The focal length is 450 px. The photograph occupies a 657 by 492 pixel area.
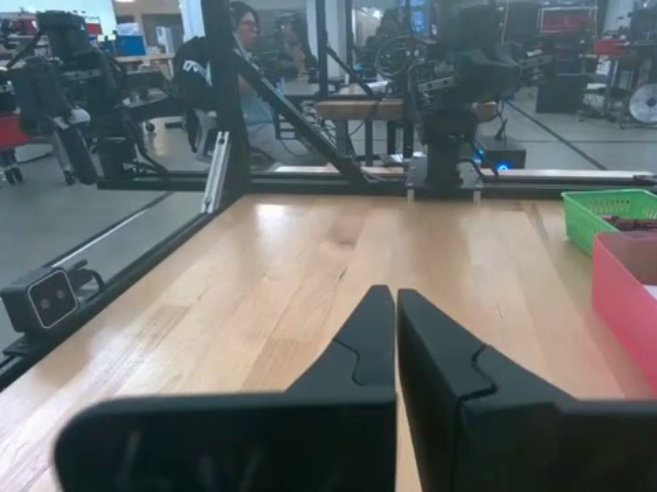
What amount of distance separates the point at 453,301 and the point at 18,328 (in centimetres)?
39.2

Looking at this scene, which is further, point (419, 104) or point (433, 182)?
point (433, 182)

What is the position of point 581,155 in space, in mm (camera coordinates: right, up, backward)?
(2067, 746, -3500)

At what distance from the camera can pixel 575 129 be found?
4.134 m

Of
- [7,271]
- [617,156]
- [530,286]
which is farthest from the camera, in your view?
[617,156]

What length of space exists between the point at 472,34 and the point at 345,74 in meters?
1.744

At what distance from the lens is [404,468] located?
0.265 m

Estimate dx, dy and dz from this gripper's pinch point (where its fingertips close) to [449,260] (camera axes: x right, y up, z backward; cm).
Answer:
(12.5, 0.1, -41.0)

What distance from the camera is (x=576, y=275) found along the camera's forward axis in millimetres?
470

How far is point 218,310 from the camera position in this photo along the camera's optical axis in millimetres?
444

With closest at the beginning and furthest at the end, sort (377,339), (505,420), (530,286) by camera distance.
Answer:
(505,420) < (377,339) < (530,286)

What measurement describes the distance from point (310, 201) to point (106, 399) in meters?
0.459

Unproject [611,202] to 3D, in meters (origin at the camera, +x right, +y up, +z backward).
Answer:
(0.365, 0.056, -0.550)

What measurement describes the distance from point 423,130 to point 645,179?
383 mm

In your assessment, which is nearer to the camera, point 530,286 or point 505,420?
point 505,420

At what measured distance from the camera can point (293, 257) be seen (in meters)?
0.548

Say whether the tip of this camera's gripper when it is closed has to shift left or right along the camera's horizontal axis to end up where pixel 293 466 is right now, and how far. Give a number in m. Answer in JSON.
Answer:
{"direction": "left", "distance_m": 0.021}

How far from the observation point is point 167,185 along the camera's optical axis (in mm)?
824

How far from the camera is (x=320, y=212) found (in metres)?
0.686

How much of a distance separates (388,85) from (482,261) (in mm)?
1756

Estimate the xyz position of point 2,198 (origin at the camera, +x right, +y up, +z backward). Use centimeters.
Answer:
(-228.8, 33.2, -327.8)

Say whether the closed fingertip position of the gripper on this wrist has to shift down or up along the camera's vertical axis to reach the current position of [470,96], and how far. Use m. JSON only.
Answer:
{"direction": "up", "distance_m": 0.197}

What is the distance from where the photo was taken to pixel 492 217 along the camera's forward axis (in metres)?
0.634

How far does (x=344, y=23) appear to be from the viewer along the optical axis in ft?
7.338

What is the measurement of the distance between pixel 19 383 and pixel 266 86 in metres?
0.532

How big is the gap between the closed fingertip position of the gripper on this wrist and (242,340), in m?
0.309

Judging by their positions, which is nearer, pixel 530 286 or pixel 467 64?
pixel 530 286
